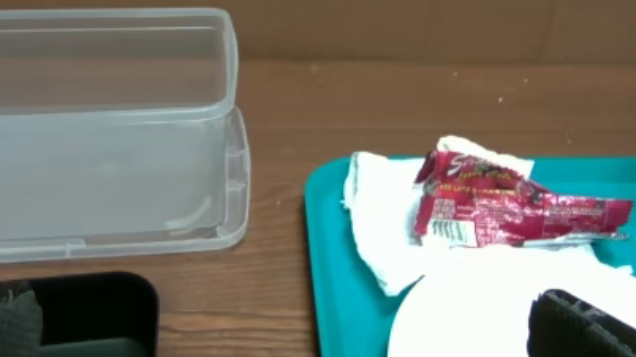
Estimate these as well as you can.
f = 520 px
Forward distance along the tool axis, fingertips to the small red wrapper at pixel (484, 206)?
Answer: 21.0 centimetres
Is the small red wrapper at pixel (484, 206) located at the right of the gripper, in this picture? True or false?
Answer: True
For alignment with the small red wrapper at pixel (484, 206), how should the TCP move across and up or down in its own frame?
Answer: Right by 13.0 centimetres / down by 12.3 centimetres
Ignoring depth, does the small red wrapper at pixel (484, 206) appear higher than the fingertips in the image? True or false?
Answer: True
